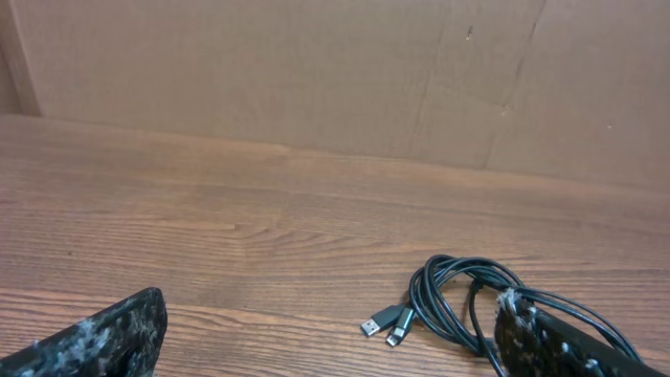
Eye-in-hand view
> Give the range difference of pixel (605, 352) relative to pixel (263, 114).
-0.531 m
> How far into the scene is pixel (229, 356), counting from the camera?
0.258 m
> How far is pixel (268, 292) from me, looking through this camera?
0.317 m
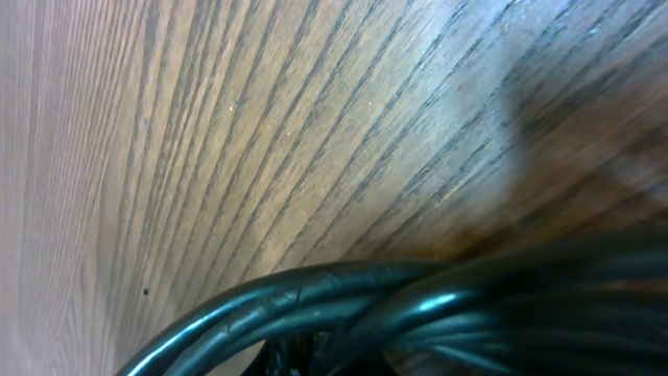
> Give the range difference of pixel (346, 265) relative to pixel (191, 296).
-0.063 m
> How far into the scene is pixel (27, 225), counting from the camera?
0.271 m
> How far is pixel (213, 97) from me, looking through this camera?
0.111 m
